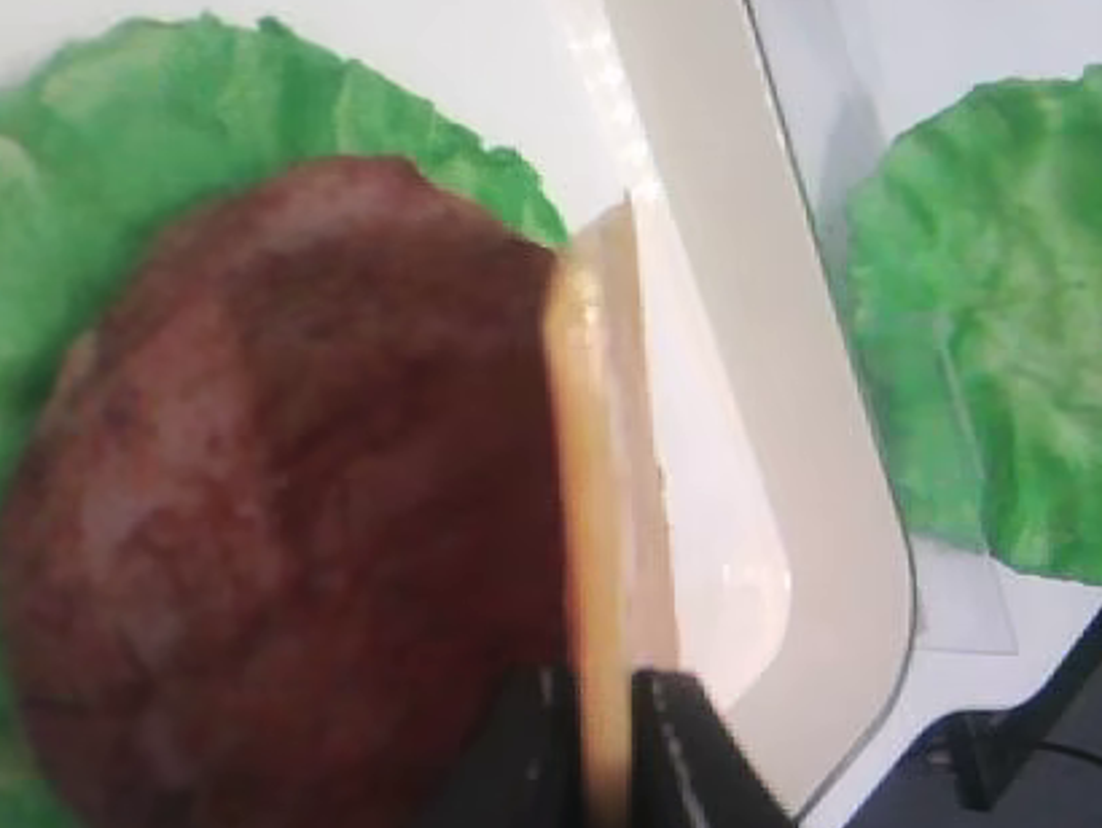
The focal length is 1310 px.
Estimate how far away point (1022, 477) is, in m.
0.299
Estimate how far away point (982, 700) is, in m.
0.331
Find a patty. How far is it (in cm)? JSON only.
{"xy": [267, 530], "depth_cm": 14.3}
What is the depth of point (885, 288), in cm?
28.6
